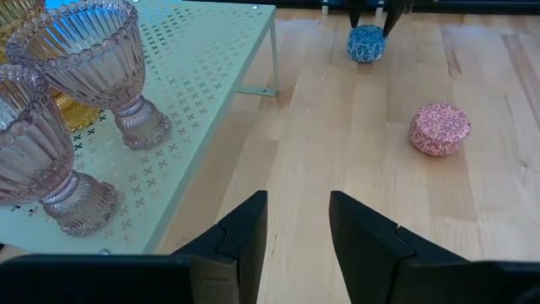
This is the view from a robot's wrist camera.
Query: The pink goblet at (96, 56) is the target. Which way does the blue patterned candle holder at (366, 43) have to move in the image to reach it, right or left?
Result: left
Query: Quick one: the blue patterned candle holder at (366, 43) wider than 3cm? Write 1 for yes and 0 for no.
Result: 1
